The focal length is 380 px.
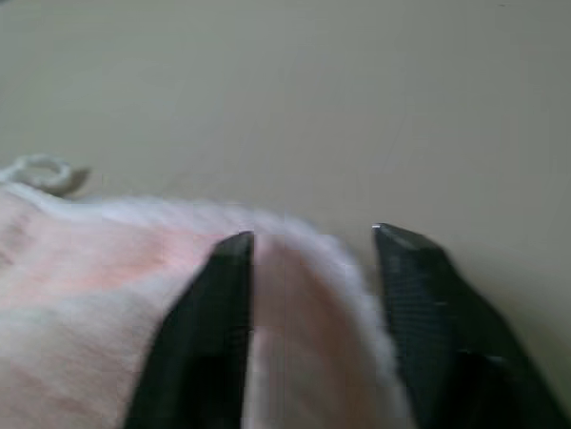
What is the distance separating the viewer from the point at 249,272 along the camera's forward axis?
0.278ft

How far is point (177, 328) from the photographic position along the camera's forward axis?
6.5cm

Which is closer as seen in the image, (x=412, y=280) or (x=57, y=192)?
(x=412, y=280)

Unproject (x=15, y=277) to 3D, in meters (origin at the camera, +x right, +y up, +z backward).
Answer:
(-0.108, -0.025, -0.148)

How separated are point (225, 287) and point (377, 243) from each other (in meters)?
0.04

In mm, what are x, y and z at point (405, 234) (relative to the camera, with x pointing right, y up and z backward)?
(29, -5, -89)

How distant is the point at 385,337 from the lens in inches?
3.46

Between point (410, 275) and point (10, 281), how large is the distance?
0.500 ft

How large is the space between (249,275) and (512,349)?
5.1 cm

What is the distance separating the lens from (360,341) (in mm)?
90

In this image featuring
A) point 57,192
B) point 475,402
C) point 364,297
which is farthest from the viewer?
point 57,192

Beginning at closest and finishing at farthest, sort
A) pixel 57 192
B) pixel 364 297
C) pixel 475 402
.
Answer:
1. pixel 475 402
2. pixel 364 297
3. pixel 57 192

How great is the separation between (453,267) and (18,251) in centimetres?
17.4

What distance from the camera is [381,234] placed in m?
0.09

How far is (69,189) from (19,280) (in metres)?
0.07

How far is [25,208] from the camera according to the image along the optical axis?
18.2 cm

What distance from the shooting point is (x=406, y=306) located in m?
0.08

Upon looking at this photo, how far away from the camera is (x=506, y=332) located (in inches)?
2.47

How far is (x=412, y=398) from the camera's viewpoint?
0.07 metres

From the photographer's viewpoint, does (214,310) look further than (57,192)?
No

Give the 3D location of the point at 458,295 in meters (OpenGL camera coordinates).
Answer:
(0.031, -0.014, -0.068)

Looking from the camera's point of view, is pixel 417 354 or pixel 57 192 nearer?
pixel 417 354

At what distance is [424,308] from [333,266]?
0.113 ft
